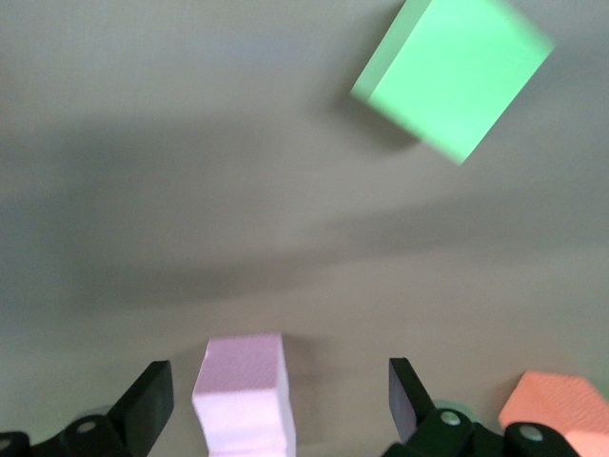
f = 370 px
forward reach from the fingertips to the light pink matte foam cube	8.4 cm.
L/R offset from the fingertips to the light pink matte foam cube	Left: 3.3 cm.
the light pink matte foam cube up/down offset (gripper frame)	Down: 6.2 cm.
